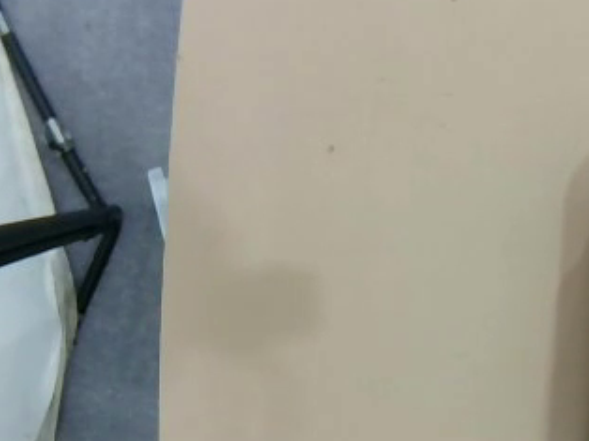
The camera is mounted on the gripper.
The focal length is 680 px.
The spot at pixel (361, 276) and the spot at pixel (107, 316): which of them is farther from the lens?
Answer: spot at pixel (107, 316)
what is distance of the spot at pixel (203, 226) to the camera
Answer in m.
Answer: 0.326
What's the camera's distance to the spot at pixel (250, 331) (m)?
Answer: 0.330
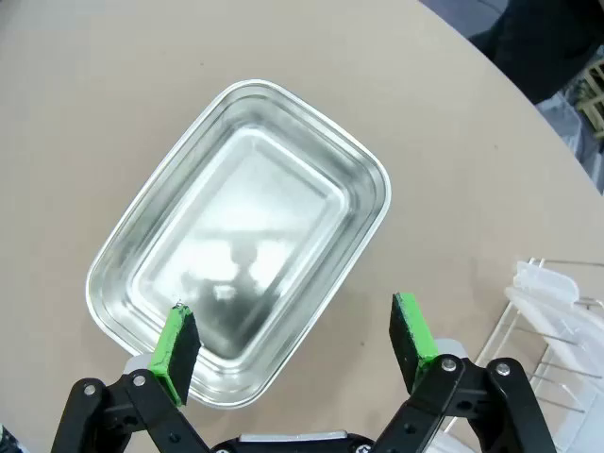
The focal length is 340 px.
The spot at pixel (66, 370) and the spot at pixel (491, 294): which of them is farther from the lens?
Answer: spot at pixel (491, 294)
what is distance of the spot at pixel (566, 169) to the camera
Answer in m.
Answer: 0.314
What's the camera's distance to the spot at pixel (169, 93) (m)?
Answer: 0.255
